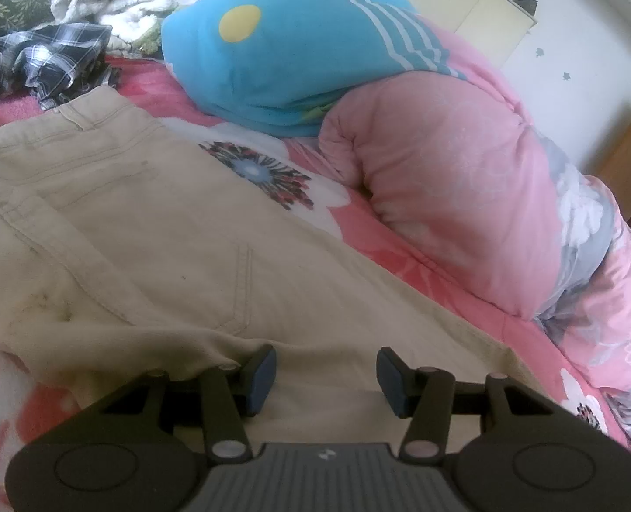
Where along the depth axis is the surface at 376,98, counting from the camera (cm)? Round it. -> Around 33 cm
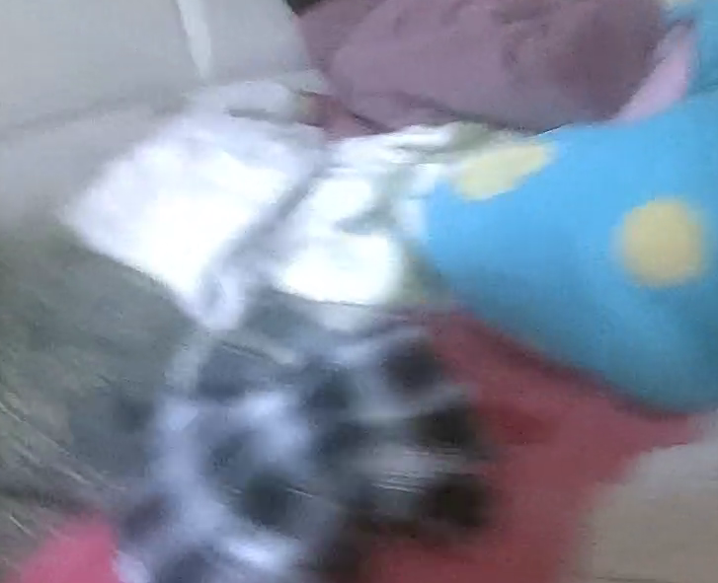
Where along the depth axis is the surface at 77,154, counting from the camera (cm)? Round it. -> Around 69 cm
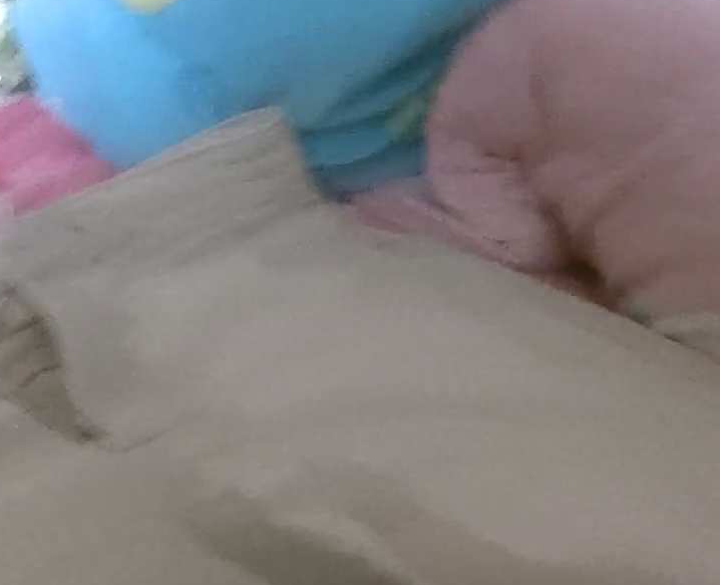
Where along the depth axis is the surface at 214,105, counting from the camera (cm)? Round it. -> Around 36 cm
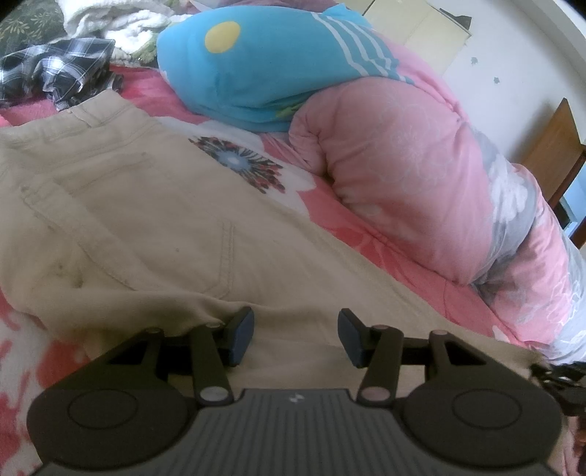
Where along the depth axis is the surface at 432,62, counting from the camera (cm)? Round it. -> Around 144 cm
